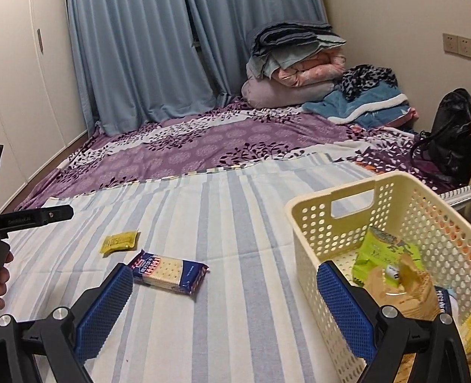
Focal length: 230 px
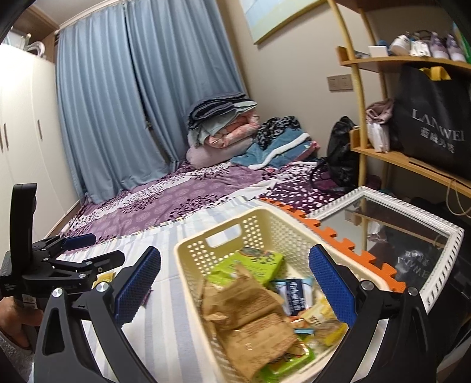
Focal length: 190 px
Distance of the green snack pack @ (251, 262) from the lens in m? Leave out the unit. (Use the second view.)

0.298

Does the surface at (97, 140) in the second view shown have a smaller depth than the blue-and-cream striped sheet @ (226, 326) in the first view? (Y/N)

N

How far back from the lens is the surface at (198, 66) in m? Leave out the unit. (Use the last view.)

1.479

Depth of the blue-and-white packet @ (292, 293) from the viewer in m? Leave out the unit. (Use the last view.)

0.227

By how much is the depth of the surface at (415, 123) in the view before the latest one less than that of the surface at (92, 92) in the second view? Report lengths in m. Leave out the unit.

0.244

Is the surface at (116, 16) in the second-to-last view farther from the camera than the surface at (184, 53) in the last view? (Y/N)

N

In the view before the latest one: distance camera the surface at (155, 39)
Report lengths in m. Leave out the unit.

1.215

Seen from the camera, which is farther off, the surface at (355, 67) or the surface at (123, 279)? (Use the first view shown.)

surface at (355, 67)

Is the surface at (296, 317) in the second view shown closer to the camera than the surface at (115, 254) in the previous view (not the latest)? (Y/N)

Y

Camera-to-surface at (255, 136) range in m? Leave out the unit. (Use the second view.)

1.442

